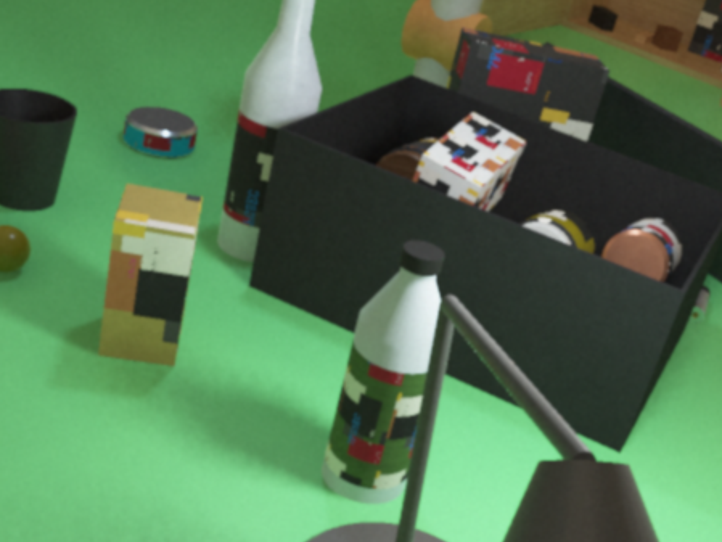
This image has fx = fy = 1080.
farthest of the can located at 159,132 and the cup located at 26,145 = can
distance from camera to the ball located at 5,248 (mm) = 992
camera-to-surface at 590,307 distance (mm) = 928
camera depth of the bottle located at 269,106 (mm) = 1061
the surface at 452,246 camera distance (mm) = 971
